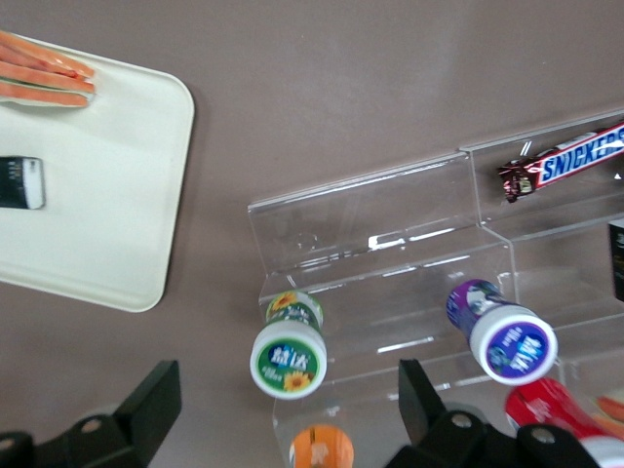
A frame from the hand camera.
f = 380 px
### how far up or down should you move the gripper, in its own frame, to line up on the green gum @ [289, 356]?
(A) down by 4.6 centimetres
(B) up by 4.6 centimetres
A

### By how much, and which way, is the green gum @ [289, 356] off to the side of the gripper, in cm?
left by 1.0 centimetres

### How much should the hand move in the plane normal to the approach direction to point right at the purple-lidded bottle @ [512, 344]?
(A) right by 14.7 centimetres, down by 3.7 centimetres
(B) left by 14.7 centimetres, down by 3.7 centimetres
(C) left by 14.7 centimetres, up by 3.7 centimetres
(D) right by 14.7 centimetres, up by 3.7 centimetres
A

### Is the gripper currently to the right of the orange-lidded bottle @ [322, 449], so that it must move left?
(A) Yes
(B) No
B

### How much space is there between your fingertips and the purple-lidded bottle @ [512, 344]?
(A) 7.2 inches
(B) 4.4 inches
A

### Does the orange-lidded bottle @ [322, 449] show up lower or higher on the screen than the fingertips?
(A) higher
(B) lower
B

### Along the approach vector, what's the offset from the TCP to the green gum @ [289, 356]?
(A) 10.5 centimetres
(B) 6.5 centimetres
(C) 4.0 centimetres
A

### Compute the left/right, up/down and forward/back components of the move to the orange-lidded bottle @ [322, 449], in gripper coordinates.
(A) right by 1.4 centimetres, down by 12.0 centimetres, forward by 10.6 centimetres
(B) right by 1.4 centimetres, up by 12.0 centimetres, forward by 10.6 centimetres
A

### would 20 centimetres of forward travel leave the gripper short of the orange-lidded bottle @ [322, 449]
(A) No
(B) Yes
A

